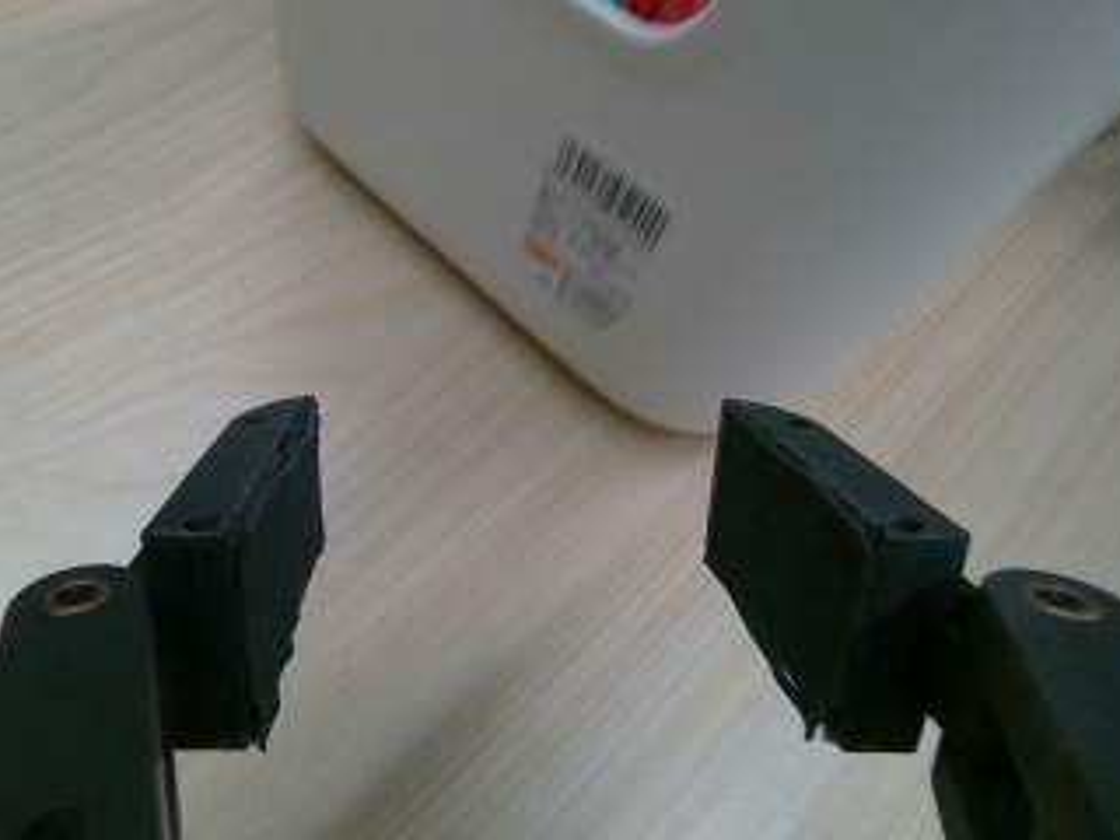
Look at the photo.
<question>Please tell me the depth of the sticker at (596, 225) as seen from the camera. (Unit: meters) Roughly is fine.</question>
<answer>0.14</answer>
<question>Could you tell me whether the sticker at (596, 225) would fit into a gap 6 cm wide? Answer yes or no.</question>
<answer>yes</answer>
